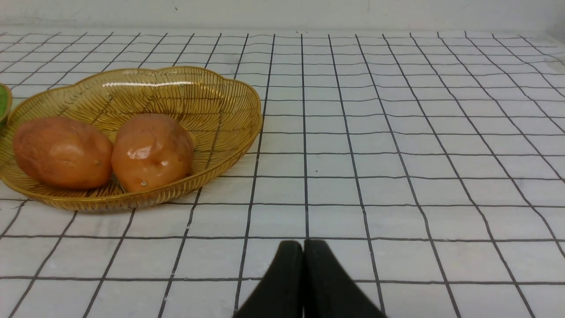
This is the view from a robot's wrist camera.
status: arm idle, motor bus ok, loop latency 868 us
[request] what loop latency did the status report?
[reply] 868 us
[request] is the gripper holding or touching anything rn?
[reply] No, the gripper isn't holding or touching anything.
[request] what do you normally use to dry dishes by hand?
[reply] A dish towel
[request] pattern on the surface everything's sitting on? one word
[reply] Grid
[request] which of the point at column 206, row 231 and the amber plate at column 220, row 88 does the camera see from farther away
[reply] the amber plate at column 220, row 88
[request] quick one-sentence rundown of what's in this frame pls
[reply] A see-through amber dish with two rounded brownish-orange items sits on a white surface with dark grid lines, with part of a green object at the left edge and a dark gripper tip at the bottom.
